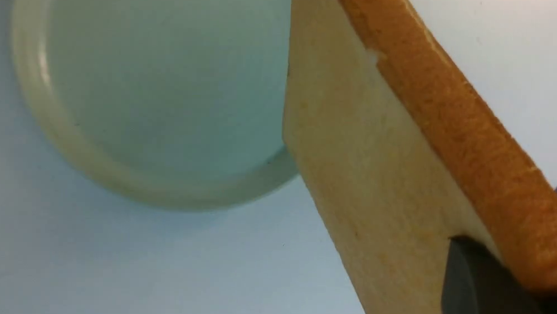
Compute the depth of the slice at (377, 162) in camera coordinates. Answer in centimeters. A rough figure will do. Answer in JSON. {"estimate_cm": 15}
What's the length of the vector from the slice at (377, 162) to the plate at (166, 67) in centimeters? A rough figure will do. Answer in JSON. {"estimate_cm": 19}
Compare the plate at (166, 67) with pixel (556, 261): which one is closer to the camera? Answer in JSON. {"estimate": "pixel (556, 261)"}
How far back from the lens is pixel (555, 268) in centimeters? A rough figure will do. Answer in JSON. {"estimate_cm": 9}
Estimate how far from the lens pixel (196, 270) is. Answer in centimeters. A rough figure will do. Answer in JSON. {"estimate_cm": 31}
